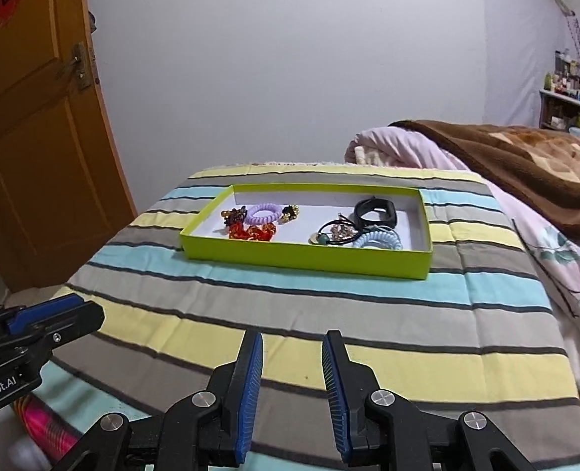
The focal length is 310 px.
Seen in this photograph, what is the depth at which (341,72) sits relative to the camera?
1328 mm

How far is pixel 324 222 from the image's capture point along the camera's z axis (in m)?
0.397

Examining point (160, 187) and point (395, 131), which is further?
point (160, 187)

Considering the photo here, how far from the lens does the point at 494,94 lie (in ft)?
4.941

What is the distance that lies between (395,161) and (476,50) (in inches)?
54.93

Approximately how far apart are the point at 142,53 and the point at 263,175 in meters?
1.076

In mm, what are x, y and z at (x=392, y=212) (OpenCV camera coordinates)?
(126, -30, 364)

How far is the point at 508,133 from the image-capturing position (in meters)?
0.766

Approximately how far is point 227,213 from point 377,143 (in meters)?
0.557

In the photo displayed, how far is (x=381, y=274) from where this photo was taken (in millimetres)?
293

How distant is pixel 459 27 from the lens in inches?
49.58

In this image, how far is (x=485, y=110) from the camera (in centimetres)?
155.1

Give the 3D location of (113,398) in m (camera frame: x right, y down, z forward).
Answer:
(-0.146, 0.130, 0.195)

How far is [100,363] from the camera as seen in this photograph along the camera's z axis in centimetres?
22.7

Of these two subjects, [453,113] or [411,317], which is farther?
[453,113]

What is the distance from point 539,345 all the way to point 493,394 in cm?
7.4

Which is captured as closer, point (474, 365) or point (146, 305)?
point (474, 365)
